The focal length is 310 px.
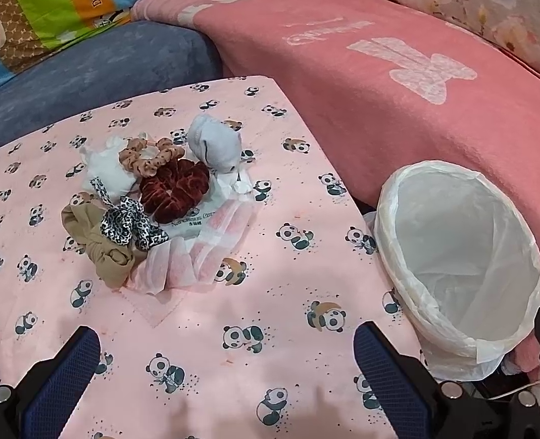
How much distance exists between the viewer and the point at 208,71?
0.773 meters

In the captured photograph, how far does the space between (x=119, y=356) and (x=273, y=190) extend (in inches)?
9.27

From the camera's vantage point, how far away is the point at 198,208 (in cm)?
31.3

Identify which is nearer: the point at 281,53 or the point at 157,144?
the point at 157,144

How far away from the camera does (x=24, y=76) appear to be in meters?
0.641

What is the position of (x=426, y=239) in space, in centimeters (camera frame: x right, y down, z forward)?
(25.7, 2.9, 46.2)

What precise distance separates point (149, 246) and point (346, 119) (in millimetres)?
404

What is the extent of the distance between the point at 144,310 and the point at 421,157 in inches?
17.02

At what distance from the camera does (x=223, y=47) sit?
674 millimetres

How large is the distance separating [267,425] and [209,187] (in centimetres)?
24.1

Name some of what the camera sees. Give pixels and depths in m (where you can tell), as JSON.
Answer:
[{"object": "dark red velvet scrunchie", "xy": [173, 191], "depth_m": 0.292}, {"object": "panda-print table", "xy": [271, 411], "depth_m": 0.212}, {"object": "leopard-print tie", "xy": [127, 225]}, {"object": "thin pink-and-white wrapper", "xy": [192, 250], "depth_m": 0.286}]

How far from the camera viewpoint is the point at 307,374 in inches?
9.11

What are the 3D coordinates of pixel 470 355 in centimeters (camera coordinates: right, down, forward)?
(19.0, 11.9, 22.4)

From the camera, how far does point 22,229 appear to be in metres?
0.309

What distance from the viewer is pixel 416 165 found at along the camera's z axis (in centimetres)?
35.6

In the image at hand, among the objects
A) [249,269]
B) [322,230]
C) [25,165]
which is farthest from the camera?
[25,165]

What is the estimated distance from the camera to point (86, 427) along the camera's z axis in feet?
0.614
